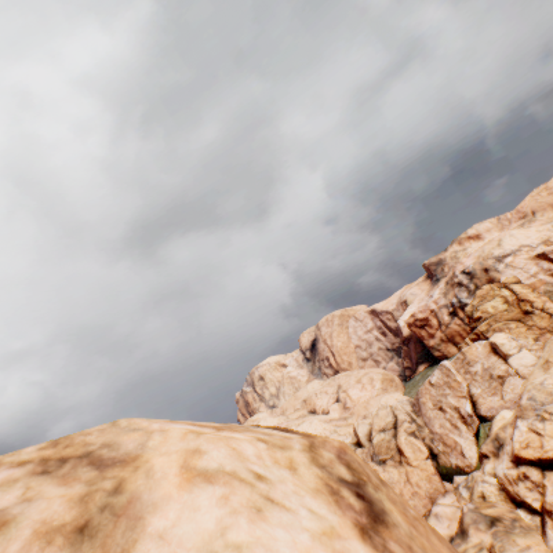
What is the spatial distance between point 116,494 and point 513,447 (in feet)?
112

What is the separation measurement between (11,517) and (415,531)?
2308mm

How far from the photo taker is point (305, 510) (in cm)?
240

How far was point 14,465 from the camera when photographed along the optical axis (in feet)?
8.40

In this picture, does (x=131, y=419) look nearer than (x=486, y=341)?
Yes

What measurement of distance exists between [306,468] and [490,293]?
4529 centimetres

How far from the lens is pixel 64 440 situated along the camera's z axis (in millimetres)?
2809

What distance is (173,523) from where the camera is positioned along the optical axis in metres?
2.11

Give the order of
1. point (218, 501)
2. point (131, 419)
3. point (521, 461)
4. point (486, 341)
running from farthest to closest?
point (486, 341)
point (521, 461)
point (131, 419)
point (218, 501)

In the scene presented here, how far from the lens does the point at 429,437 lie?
128 ft

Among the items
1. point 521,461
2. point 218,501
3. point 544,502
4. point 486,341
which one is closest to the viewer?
point 218,501

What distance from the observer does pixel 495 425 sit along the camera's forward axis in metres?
35.3

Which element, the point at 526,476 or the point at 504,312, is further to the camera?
the point at 504,312

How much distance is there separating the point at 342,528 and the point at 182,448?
0.99 metres

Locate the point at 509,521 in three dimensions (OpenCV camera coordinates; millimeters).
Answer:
(14784, 15668, 28694)

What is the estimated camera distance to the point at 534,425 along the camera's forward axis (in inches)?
1186

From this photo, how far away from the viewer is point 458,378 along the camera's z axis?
38.4 m

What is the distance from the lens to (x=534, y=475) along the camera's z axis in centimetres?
2916

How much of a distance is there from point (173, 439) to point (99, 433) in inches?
21.1

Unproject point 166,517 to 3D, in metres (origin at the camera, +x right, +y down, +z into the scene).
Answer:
(-0.54, 1.17, 2.13)

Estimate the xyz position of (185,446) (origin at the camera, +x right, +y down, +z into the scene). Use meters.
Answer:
(-0.55, 1.02, 2.63)

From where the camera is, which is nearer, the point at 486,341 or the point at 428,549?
the point at 428,549

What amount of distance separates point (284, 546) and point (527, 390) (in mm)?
35894
